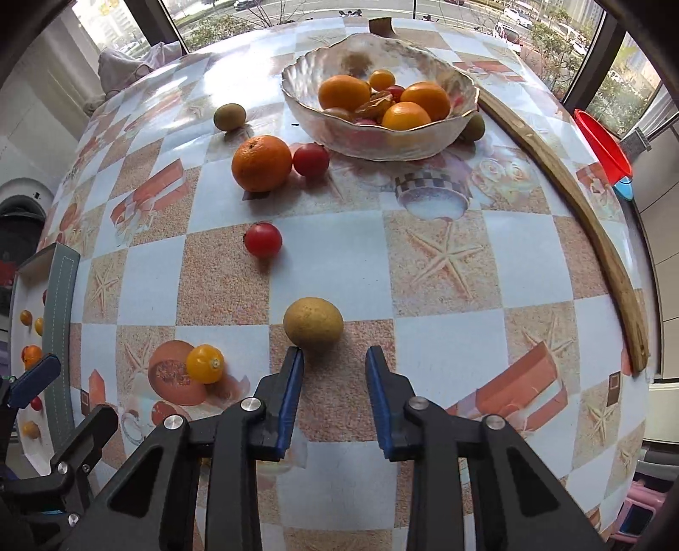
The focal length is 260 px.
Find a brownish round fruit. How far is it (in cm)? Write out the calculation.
Pixel: (312, 324)
Opposite edges: (292, 302), (333, 345)
Size in the image = sqrt((333 - 292)**2 + (345 - 302)**2) = 59 px
Real size ~ 2.8 cm
Depth = focal length * real size / size in the image = 260 * 2.8 / 59 = 12.3 cm
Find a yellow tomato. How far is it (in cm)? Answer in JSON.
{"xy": [205, 363], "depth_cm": 12.2}
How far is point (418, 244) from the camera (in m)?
0.140
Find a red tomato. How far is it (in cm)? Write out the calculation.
Pixel: (263, 240)
Opposite edges: (250, 254), (276, 228)
Size in the image = sqrt((276 - 250)**2 + (254 - 228)**2) = 37 px
Real size ~ 2.0 cm
Depth = focal length * real size / size in the image = 260 * 2.0 / 37 = 14.1 cm
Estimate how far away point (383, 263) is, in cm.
13.9
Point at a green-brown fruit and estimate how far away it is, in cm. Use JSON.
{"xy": [230, 116], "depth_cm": 16.4}
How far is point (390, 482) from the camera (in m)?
0.109
